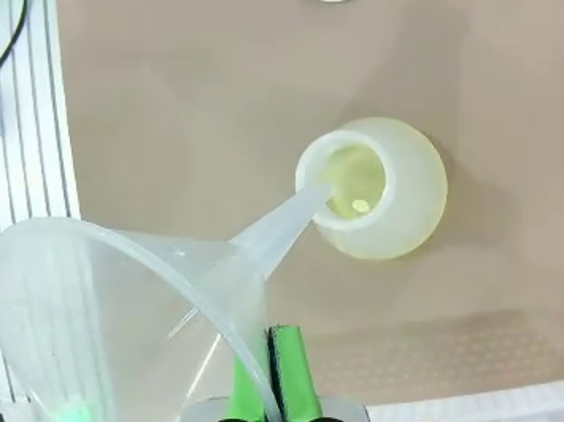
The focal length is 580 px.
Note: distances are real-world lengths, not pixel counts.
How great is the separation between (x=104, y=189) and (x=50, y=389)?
0.353m

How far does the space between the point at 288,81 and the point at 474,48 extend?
0.484 feet

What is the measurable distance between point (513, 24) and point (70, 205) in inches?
20.49

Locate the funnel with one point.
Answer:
(142, 292)

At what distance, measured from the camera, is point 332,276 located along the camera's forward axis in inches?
17.24

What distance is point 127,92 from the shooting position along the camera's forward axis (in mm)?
484

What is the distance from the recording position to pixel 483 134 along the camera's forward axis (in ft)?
1.342

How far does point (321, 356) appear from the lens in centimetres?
44.2

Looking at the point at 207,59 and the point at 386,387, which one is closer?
the point at 386,387

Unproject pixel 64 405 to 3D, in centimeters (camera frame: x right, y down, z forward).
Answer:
(-6.5, 5.8, 15.7)

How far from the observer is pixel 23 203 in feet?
2.227

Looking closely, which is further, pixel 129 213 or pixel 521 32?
pixel 129 213

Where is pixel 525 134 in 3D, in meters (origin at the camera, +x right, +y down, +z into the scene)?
(0.181, -0.058, 0.401)

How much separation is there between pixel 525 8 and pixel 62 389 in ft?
1.334

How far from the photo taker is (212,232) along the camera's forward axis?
464 mm

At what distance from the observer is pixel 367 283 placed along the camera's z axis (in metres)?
0.430

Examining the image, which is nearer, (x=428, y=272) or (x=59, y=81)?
(x=428, y=272)

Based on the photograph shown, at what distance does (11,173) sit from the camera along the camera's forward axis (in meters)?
0.685
